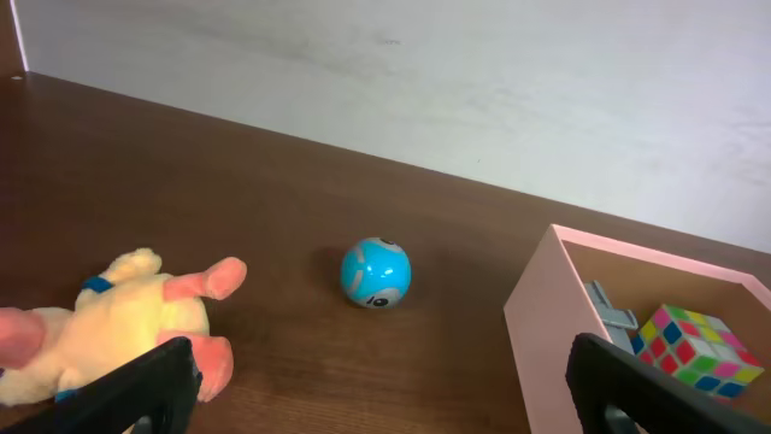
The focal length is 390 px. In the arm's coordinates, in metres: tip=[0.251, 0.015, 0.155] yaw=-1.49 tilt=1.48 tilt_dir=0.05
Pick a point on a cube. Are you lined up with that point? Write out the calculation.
Cube: at (692, 350)
Going straight down, the gripper lands: below the picture
Gap right in the picture ~ 0.280 m
Gap up in the picture ~ 0.145 m
Picture right, in the arm's axes = (cos(yaw), sin(yaw)) = (cos(-1.49), sin(-1.49)) = (0.081, -0.997)
Picture up, in the arm's axes = (-sin(yaw), cos(yaw)) = (0.997, 0.081)
Move = gap right * picture right + gap up * picture up = 0.280 * (0.081, -0.997) + 0.145 * (0.997, 0.081) = (0.167, -0.267) m
New position = tip + move = (0.251, 0.015) + (0.167, -0.267) = (0.418, -0.252) m
Distance to move = sqrt(0.167**2 + (-0.267)**2) = 0.315 m
Lined up (within 0.02 m)? 0.315 >= 0.02, so no
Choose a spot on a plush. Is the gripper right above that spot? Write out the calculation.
Plush: at (115, 324)
Going straight down, the gripper lands: below the picture
Gap right in the picture ~ -0.121 m
Gap up in the picture ~ 0.081 m
Picture right, in the arm's axes = (cos(yaw), sin(yaw)) = (cos(-1.49), sin(-1.49)) = (0.081, -0.997)
Picture up, in the arm's axes = (-sin(yaw), cos(yaw)) = (0.997, 0.081)
Move = gap right * picture right + gap up * picture up = -0.121 * (0.081, -0.997) + 0.081 * (0.997, 0.081) = (0.071, 0.127) m
New position = tip + move = (0.251, 0.015) + (0.071, 0.127) = (0.322, 0.142) m
Distance to move = sqrt(0.071**2 + 0.127**2) = 0.145 m
Lined up (within 0.02 m)? 0.145 >= 0.02, so no
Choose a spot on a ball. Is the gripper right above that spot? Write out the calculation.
Ball: at (376, 271)
Going straight down, the gripper lands: below the picture
Gap right in the picture ~ 0.021 m
Gap up in the picture ~ 0.178 m
Picture right, in the arm's axes = (cos(yaw), sin(yaw)) = (cos(-1.49), sin(-1.49)) = (0.081, -0.997)
Picture up, in the arm's axes = (-sin(yaw), cos(yaw)) = (0.997, 0.081)
Move = gap right * picture right + gap up * picture up = 0.021 * (0.081, -0.997) + 0.178 * (0.997, 0.081) = (0.179, -0.007) m
New position = tip + move = (0.251, 0.015) + (0.179, -0.007) = (0.430, 0.008) m
Distance to move = sqrt(0.179**2 + (-0.007)**2) = 0.179 m
Lined up (within 0.02 m)? 0.179 >= 0.02, so no
